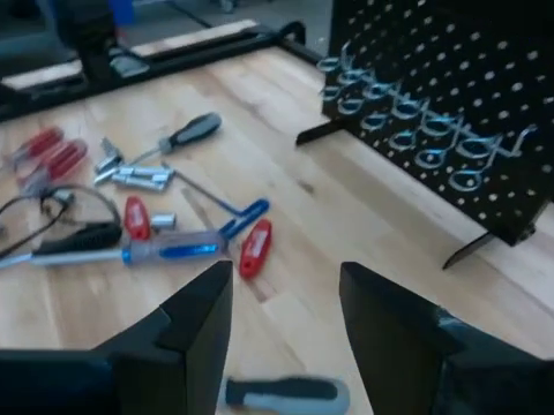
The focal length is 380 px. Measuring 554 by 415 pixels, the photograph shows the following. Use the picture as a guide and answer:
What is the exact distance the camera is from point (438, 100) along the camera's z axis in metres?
0.390

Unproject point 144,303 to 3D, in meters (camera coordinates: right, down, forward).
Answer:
(-0.127, 0.093, 0.350)

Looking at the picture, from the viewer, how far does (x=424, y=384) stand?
6.6 centimetres

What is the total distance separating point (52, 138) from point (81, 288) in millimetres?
286

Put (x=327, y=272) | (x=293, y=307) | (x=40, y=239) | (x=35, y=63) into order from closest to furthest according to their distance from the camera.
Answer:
(x=293, y=307) < (x=327, y=272) < (x=40, y=239) < (x=35, y=63)

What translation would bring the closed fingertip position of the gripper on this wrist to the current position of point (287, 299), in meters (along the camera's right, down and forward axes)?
(0.006, 0.068, 0.245)

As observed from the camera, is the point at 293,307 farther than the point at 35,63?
No

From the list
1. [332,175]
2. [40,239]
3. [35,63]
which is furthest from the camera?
[35,63]

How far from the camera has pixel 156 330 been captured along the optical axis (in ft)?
0.207

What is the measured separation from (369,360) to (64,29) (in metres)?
0.690

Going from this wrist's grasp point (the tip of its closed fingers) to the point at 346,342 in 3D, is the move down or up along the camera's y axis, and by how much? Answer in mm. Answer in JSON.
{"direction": "down", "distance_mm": 98}

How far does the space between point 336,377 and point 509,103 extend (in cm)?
27.7

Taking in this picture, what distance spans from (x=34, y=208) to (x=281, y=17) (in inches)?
132.26

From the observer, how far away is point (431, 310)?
0.251ft

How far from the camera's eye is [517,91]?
0.326 metres

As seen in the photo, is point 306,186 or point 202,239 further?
point 306,186

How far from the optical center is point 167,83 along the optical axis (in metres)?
0.686

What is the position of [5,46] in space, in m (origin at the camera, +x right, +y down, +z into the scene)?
(-1.631, -0.967, 2.121)

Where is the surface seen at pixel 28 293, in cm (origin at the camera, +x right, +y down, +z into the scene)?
(-25.0, 8.6, 35.6)

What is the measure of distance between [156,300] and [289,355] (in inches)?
5.38

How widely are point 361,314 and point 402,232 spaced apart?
34.7cm

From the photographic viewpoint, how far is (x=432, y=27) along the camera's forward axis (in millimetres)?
366

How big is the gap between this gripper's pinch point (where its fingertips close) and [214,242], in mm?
286

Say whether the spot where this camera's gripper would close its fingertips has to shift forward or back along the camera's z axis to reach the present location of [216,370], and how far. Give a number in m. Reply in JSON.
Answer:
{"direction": "back", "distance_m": 0.028}

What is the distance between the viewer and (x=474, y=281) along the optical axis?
1.219ft

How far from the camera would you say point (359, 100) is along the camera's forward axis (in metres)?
0.465

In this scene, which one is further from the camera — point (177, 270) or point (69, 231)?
point (69, 231)
